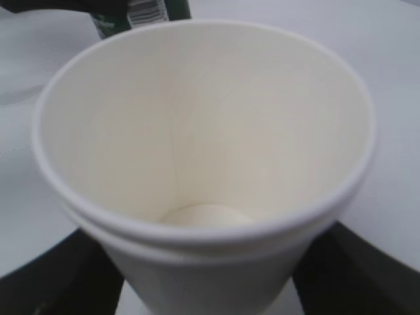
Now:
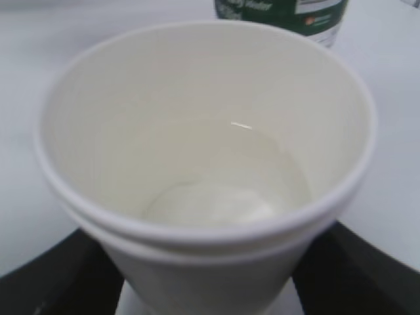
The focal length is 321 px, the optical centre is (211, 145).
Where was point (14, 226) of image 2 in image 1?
[2, 164]
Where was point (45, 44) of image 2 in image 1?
[27, 41]
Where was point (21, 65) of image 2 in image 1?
[8, 59]
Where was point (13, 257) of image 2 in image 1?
[1, 181]
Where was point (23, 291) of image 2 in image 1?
on the gripper
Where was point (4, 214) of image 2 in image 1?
out of view
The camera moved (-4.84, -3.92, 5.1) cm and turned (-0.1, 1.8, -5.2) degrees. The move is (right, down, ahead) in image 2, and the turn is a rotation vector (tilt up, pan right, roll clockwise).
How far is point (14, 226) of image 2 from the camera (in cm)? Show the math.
Match in image 1: (2, 164)
Lens distortion: small
Without the rotation = (2, 164) rotated by (0.1, -1.8, 5.2) degrees = (-14, 144)
Disparity in y = 144 - 226 = -82 px
Pixels from centre = 144 - 145 = -1 px
Depth = (focal length * move down - pixels from centre * move ahead) / disparity = (321 * (-3.92) - (-1) * 5.1) / (-82) = (-1258.32 - (-5.1)) / (-82) = -1253.22 / (-82) = 15.3 cm
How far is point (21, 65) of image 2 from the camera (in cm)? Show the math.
Match in image 1: (8, 59)
Lens distortion: small
Without the rotation = (8, 59) rotated by (0.1, -1.8, 5.2) degrees = (2, 38)
Disparity in y = 38 - 65 = -27 px
Pixels from centre = 38 - 145 = -107 px
Depth = (focal length * move down - pixels from centre * move ahead) / disparity = (321 * (-3.92) - (-107) * 5.1) / (-27) = (-1258.32 - (-545.7)) / (-27) = -712.62 / (-27) = 26.4 cm
